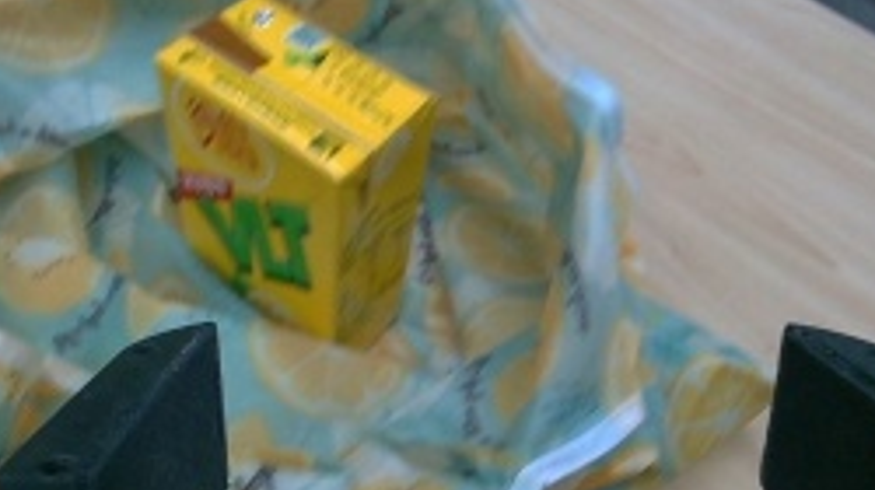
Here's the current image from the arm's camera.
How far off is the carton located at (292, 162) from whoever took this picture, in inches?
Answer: 7.3 inches
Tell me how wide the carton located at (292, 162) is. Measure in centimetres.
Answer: 7.9 centimetres
